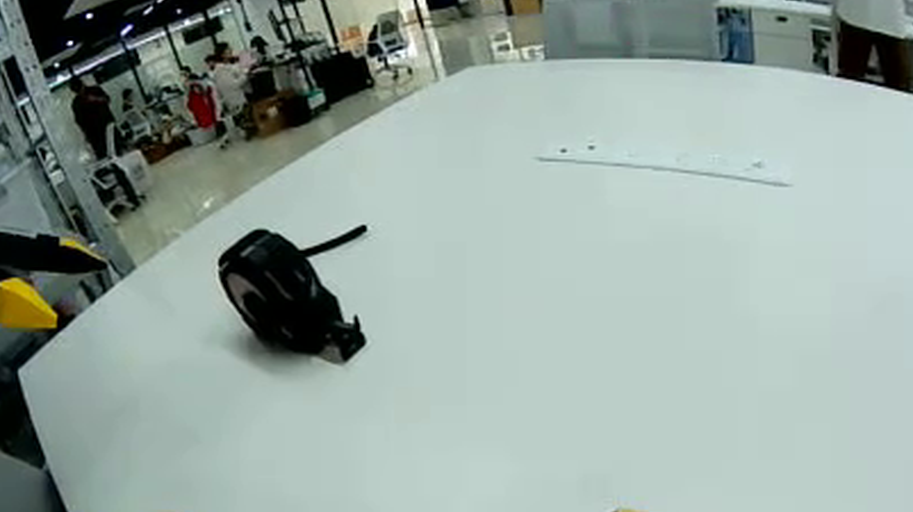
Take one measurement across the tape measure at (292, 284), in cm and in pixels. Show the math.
Real size ≈ 8.2 cm
Opposite edges: (292, 242), (292, 351)
Size in the image = 351 - 242 = 109 px
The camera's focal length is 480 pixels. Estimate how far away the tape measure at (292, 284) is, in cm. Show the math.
Distance = focal length · real size / size in the image = 480 · 8.2 / 109 = 36.1 cm
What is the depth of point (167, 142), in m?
5.279
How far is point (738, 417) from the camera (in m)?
0.205
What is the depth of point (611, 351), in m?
0.274
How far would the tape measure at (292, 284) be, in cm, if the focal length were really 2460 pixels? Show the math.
Distance = focal length · real size / size in the image = 2460 · 8.2 / 109 = 185.1 cm
